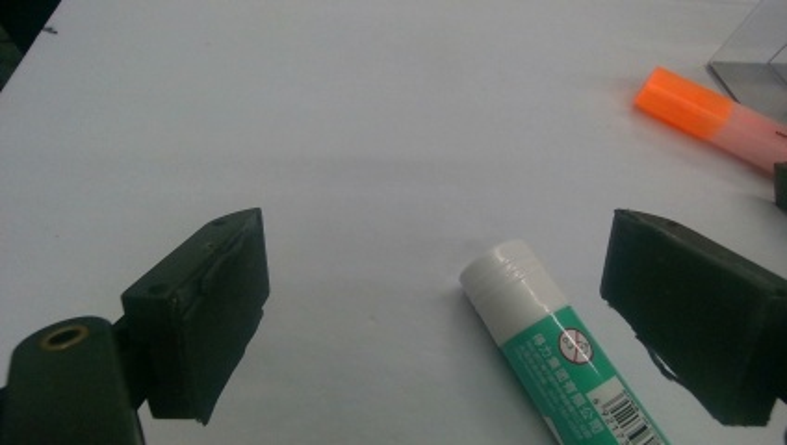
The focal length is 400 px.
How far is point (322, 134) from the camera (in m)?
0.181
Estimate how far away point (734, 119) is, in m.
0.192
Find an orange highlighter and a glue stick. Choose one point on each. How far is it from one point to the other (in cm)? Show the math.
Orange highlighter: pixel (715, 115), depth: about 19.3 cm
Glue stick: pixel (555, 347), depth: about 11.3 cm
Gap in the image plane: about 14.0 cm
Depth gap = 19.3 - 11.3 = 8.0 cm
Total distance = sqrt(gap in the image plane^2 + depth gap^2) = sqrt(14.0^2 + 8.0^2) = 16.1 cm
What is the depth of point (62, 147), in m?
0.163
